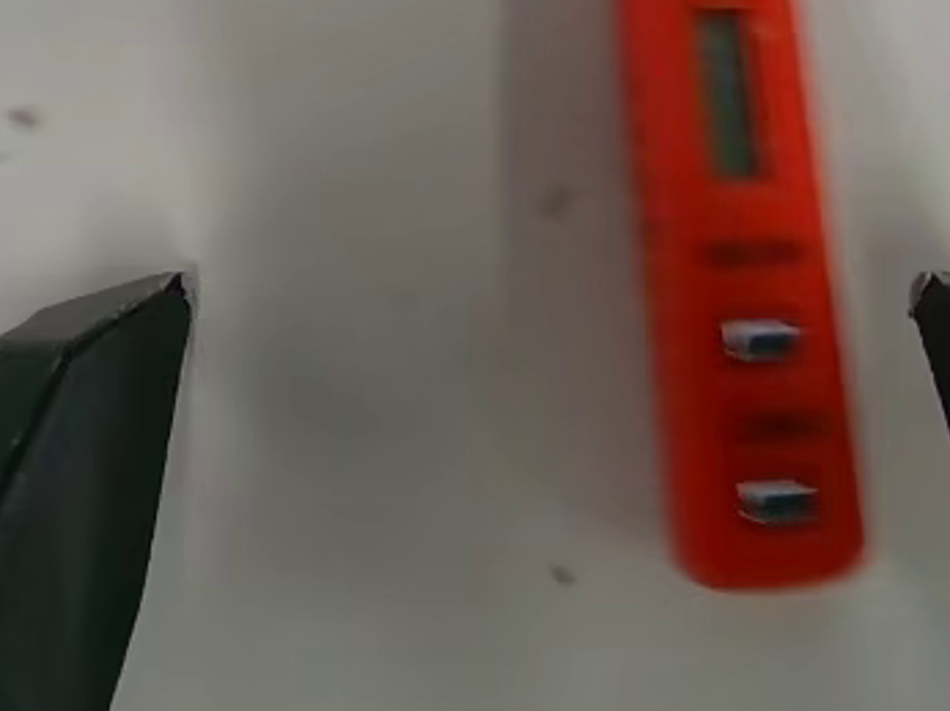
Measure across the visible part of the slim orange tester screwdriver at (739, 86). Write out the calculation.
True size ≈ 1.6 cm
Endpoints: (629, 98), (807, 79)
Size in the image = √((807 − 629)² + (98 − 79)²) = 179 px
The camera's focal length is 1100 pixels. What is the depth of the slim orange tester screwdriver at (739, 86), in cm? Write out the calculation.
Depth = focal length × true size ÷ size in the image = 1100 × 1.6 ÷ 179 = 9.8 cm
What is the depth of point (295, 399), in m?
0.102
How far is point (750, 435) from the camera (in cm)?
9.2
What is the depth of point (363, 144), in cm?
10.5
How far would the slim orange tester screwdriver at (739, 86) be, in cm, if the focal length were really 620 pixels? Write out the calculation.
Depth = focal length × true size ÷ size in the image = 620 × 1.6 ÷ 179 = 5.5 cm
